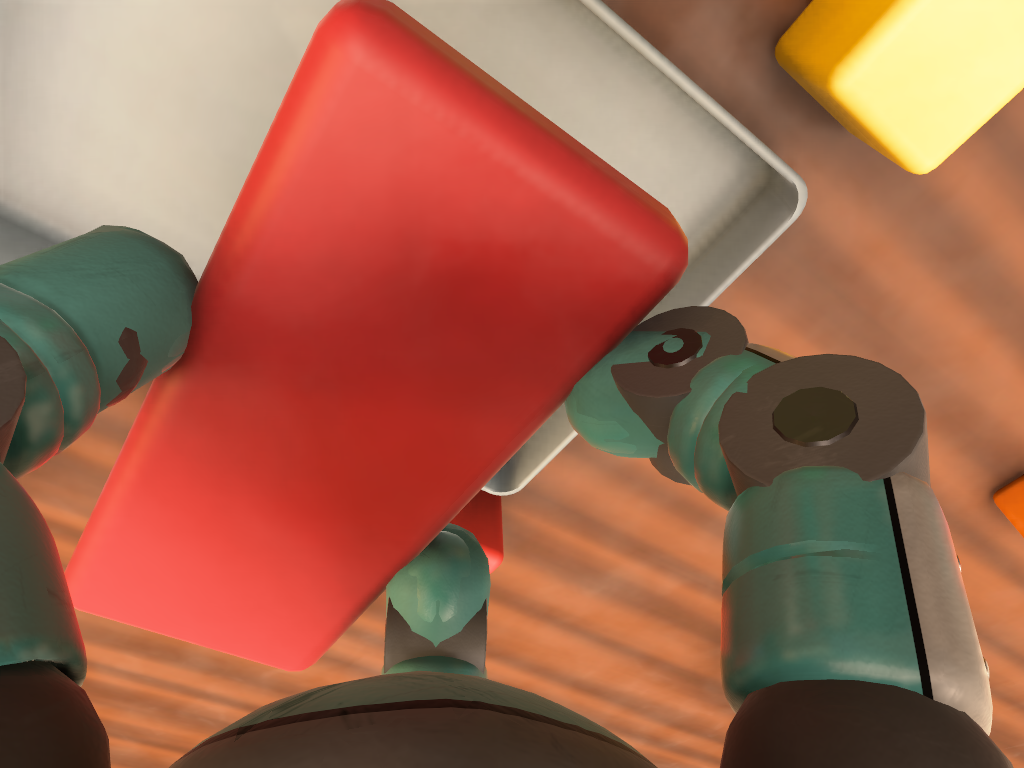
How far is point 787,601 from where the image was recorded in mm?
63

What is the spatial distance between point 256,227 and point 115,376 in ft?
0.089

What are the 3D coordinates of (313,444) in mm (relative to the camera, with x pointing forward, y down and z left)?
(111, 10, 34)

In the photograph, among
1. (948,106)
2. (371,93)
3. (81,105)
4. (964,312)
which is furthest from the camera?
(964,312)

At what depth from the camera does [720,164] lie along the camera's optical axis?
0.690 ft

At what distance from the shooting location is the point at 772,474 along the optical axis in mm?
74

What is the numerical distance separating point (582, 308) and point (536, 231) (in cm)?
1.4

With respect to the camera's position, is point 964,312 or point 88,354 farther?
point 964,312

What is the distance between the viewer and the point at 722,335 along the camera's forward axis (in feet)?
0.317

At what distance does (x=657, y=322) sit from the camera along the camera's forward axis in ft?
0.346

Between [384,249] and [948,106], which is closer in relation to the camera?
[384,249]

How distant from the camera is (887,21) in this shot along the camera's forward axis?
0.151 meters

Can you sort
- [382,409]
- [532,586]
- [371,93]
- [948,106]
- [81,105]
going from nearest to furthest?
[371,93], [382,409], [948,106], [81,105], [532,586]

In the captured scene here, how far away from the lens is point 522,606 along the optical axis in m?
0.366

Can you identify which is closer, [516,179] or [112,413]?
[516,179]

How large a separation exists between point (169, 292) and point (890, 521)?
0.096 m

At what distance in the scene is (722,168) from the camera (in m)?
0.211

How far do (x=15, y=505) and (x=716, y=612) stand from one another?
38.0 cm

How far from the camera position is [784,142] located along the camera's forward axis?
0.210 m

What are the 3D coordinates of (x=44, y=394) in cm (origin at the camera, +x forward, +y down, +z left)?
(7.3, 0.1, 5.3)

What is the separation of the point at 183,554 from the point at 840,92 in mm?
184

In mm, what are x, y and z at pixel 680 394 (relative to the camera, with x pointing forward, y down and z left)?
(91, 1, -24)

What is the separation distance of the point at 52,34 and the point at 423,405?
0.551ft
